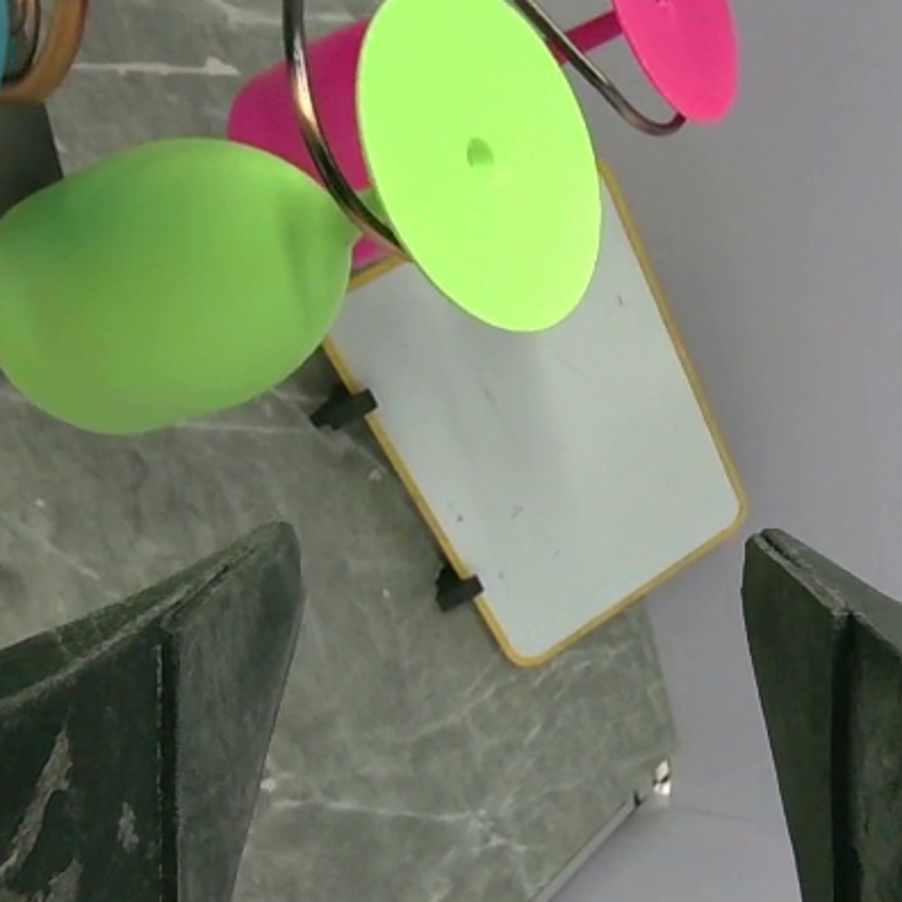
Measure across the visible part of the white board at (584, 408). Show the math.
Actual size: about 20.7 cm
Endpoints: (411, 487), (685, 363)
Size in pixels = sqrt((685 - 411)^2 + (487 - 363)^2) = 301 px
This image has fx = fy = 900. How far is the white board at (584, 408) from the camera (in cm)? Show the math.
Distance from the camera = focal length * actual size / size in pixels = 900 * 20.7 / 301 = 61.9 cm
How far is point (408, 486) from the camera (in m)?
0.572
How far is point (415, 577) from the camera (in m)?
0.602
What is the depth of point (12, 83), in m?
0.306
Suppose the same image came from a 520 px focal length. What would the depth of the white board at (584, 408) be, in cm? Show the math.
Distance from the camera = focal length * actual size / size in pixels = 520 * 20.7 / 301 = 35.8 cm
